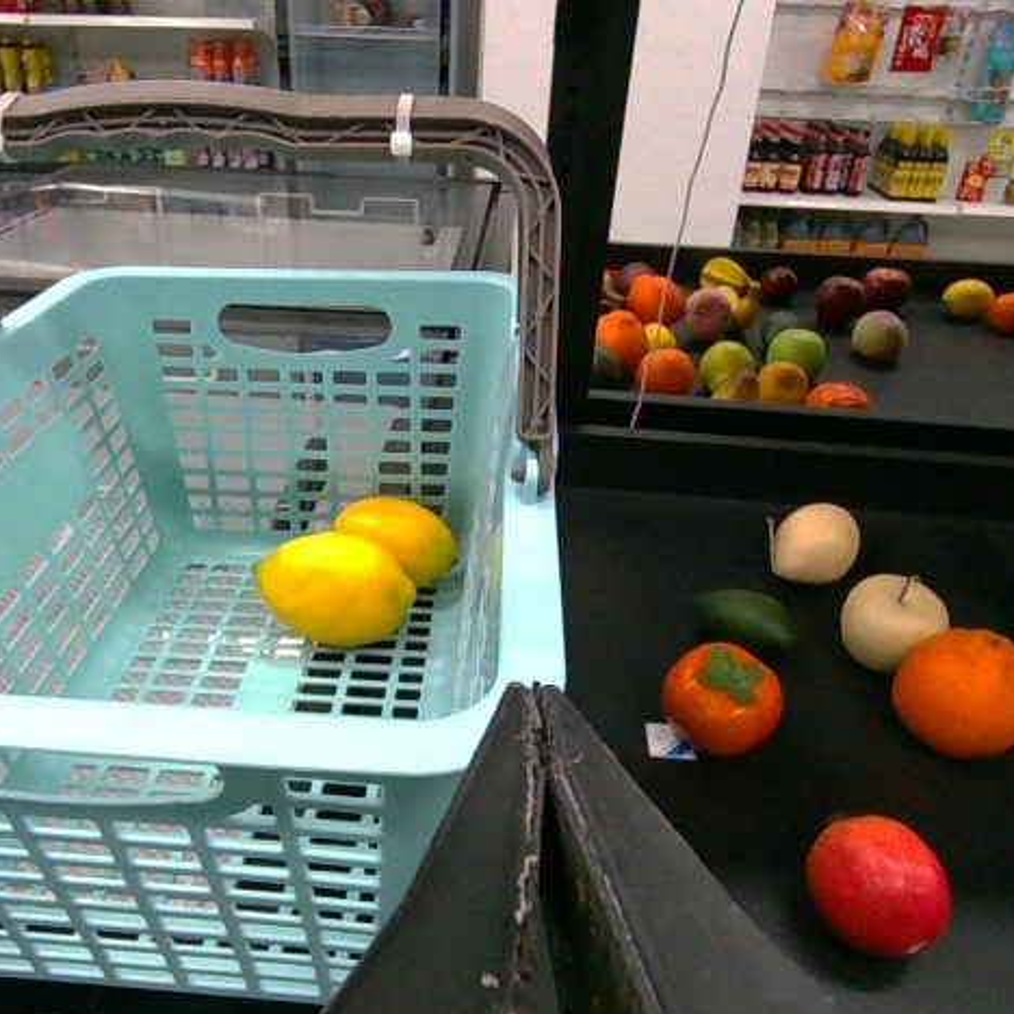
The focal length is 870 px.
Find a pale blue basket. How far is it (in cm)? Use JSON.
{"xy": [174, 807], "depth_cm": 23.7}
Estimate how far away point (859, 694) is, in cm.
71.4
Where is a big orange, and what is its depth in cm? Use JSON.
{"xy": [963, 683], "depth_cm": 63.2}
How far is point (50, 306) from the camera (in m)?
0.467
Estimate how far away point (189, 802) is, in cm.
23.5
